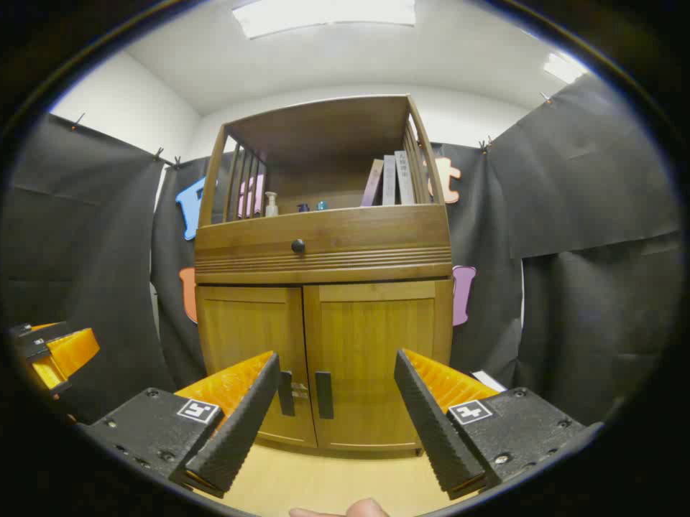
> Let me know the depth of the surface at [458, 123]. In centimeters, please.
120.8 centimeters
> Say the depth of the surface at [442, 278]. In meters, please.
0.394 meters
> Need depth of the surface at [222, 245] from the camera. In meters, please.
0.451 meters
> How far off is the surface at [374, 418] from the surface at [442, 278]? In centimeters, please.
35.9 centimeters
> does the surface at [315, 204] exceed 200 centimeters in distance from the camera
no
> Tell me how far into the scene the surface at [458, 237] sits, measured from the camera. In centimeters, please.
107.4 centimeters
